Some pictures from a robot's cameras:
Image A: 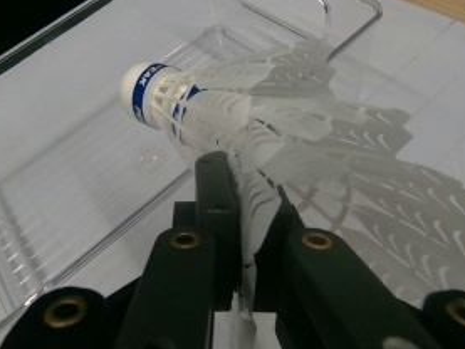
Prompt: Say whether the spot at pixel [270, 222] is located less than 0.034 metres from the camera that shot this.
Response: nope

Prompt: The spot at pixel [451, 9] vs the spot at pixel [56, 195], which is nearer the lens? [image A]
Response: the spot at pixel [56, 195]

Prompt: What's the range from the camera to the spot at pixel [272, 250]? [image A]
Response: 0.081 metres

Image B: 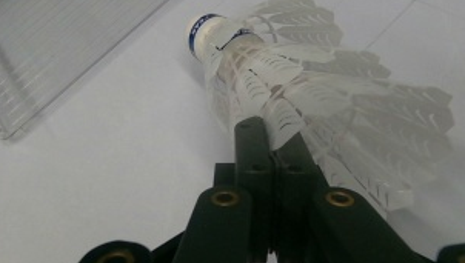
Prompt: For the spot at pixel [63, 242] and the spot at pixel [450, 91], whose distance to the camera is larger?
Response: the spot at pixel [63, 242]

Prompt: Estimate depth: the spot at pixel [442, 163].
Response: 0.118 metres

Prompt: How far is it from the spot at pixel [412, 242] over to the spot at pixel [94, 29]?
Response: 0.222 metres

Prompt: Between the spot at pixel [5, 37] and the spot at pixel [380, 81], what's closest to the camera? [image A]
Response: the spot at pixel [380, 81]

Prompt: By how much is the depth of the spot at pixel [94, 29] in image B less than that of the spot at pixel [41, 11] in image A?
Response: 0.148 metres

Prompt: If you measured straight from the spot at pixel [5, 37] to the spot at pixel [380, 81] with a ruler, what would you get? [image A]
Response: 0.372 metres

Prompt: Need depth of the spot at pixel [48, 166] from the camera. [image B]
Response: 0.188 metres

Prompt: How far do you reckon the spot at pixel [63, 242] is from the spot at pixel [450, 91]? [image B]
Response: 0.191 metres

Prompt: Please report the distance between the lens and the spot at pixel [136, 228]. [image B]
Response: 0.155 metres

